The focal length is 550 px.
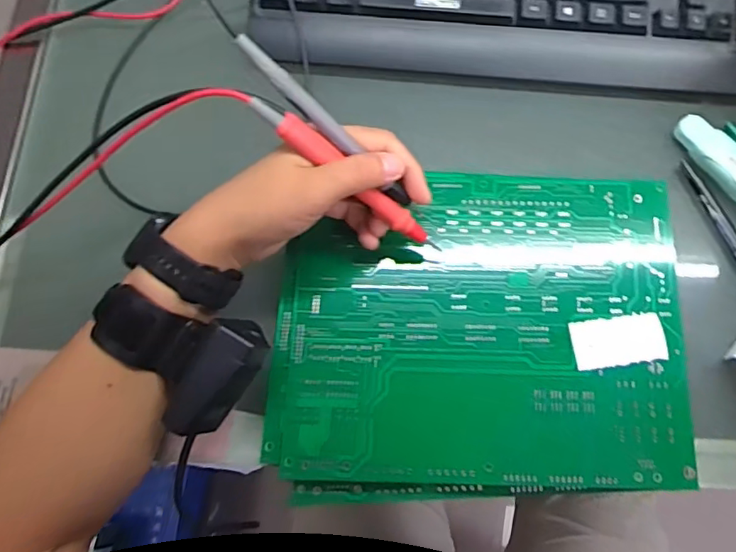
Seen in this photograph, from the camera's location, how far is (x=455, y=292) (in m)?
0.357

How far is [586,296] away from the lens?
0.352m

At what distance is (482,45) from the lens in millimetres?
403

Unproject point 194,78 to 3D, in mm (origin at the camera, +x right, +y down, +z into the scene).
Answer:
(-143, -164, 465)

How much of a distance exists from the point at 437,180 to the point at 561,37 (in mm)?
144

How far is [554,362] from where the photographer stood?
342mm

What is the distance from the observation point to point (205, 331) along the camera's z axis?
0.312m

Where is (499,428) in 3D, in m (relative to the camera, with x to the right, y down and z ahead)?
(0.081, 0.094, 0.335)

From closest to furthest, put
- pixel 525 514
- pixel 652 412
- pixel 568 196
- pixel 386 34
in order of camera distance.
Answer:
1. pixel 652 412
2. pixel 568 196
3. pixel 386 34
4. pixel 525 514

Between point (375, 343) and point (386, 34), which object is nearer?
point (375, 343)

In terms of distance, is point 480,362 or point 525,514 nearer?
point 480,362

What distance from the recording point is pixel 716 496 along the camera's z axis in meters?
0.590

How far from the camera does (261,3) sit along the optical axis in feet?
1.365

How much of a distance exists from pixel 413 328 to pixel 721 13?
12.64 inches

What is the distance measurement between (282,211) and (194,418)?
12.6cm

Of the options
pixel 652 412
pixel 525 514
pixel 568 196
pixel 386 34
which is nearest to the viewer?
pixel 652 412

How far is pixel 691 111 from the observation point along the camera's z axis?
386mm

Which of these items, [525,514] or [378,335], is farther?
[525,514]

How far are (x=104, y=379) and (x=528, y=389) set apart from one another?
0.800ft

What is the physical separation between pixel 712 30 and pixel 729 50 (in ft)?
0.071

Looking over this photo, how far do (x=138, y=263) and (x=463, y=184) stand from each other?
212 mm

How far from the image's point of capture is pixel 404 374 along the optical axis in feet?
1.131

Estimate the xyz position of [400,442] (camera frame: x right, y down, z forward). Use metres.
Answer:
(0.020, 0.101, 0.334)
